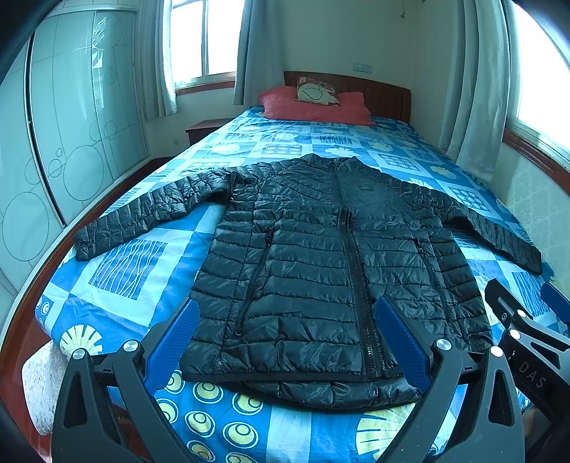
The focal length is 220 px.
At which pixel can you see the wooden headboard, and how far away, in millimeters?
[385, 93], 1468 millimeters

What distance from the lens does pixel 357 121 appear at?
1.341m

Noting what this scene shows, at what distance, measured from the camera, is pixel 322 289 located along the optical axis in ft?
0.997

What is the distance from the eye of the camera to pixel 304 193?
525 millimetres

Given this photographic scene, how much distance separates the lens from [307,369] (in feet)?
0.668

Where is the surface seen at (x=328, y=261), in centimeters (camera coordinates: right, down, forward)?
(6.7, 3.9, 35.2)

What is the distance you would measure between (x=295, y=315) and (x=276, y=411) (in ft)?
0.409

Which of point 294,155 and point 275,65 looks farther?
point 275,65

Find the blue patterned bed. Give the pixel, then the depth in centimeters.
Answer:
(135, 271), 33.3 centimeters

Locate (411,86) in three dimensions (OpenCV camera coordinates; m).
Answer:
(1.130, -1.384, 1.382)

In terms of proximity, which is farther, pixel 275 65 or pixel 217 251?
pixel 275 65

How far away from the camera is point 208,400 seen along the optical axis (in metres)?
0.189

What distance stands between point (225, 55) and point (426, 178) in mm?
2109

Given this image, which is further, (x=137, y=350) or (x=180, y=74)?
(x=180, y=74)

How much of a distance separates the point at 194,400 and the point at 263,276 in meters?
0.204

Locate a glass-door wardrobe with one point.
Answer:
(71,124)

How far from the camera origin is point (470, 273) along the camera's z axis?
12.18 inches

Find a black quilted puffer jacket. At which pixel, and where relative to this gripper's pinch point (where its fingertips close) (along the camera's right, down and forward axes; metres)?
(321,256), offset (0.056, -0.004, 0.228)

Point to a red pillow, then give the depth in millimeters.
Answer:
(314, 107), 1357 millimeters

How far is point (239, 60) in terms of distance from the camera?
136.7 centimetres

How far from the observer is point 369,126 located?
1340mm

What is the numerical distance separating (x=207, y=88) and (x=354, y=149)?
5.578ft
